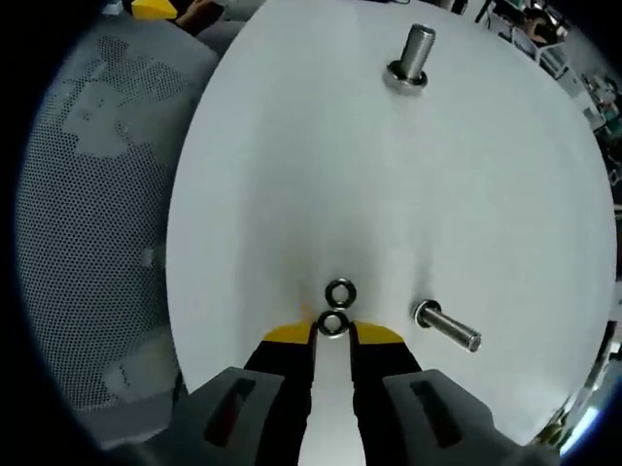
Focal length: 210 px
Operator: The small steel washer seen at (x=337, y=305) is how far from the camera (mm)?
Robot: about 120 millimeters
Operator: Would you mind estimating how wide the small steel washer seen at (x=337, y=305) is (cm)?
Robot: about 1.9 centimeters
